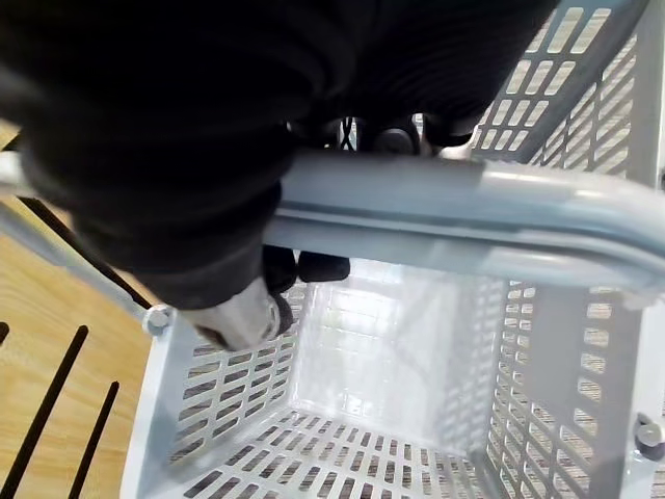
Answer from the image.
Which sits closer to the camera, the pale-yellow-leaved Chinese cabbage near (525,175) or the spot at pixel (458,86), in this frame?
no pale-yellow-leaved Chinese cabbage visible

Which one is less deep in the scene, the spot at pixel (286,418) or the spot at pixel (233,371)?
the spot at pixel (233,371)

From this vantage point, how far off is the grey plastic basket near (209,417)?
about 23.2 cm

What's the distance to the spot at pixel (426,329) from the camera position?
about 32.3 cm

